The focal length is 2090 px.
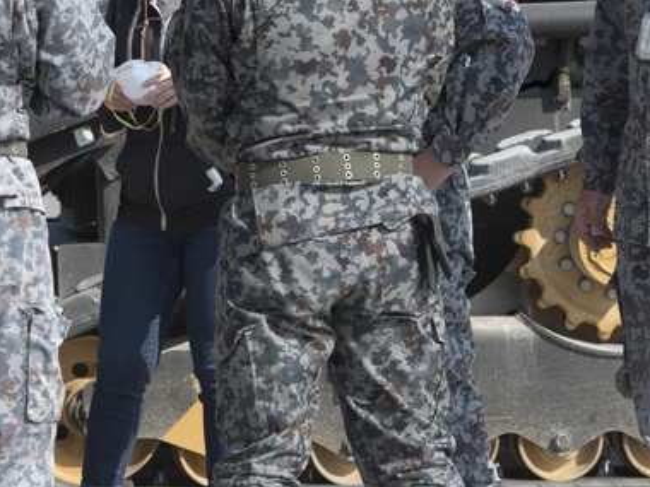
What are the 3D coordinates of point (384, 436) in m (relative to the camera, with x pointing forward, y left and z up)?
(4.02, -0.11, -0.37)

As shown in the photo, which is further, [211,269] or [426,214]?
[211,269]

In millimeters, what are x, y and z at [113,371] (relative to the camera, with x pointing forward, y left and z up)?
(5098, 516, -314)

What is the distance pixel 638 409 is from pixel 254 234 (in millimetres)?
1099

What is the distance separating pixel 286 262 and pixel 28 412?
56 centimetres

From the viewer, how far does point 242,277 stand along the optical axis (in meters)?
3.96

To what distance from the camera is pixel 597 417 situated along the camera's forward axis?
581cm

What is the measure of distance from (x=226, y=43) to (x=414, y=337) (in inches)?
26.1

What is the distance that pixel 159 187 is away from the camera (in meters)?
4.95

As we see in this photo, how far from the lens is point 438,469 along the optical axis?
4053 millimetres

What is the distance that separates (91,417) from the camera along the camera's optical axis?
517 centimetres

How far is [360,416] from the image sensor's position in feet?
13.2

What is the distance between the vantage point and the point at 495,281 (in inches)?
229

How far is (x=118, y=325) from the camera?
16.6 feet

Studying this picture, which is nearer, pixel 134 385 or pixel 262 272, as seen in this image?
pixel 262 272

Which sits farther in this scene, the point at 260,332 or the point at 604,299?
the point at 604,299

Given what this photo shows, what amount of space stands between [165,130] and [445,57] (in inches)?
43.7

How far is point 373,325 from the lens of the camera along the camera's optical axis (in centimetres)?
398

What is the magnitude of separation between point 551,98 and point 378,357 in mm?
1978

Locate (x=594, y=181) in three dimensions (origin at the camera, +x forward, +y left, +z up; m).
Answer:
(4.71, -0.60, 0.14)

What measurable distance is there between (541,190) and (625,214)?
46.8 inches
